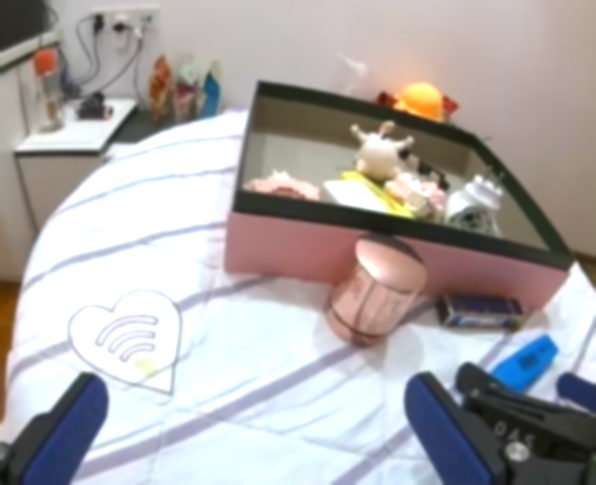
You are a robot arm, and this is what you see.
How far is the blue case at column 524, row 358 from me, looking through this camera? 0.206 m
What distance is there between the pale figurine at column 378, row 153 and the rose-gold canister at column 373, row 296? 0.193 m
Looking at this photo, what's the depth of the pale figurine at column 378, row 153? 0.336 m
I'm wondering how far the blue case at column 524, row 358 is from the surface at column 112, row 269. 0.283 m
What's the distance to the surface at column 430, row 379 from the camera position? 0.102 m
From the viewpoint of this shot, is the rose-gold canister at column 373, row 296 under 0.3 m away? yes
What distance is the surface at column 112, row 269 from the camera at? 0.201 m
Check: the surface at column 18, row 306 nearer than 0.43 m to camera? yes
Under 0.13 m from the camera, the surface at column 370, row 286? no
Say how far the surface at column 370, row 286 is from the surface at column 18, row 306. 0.212 m
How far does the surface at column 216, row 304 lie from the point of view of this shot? 0.202 m
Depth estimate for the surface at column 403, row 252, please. 0.204 m
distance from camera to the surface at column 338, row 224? 0.209 m
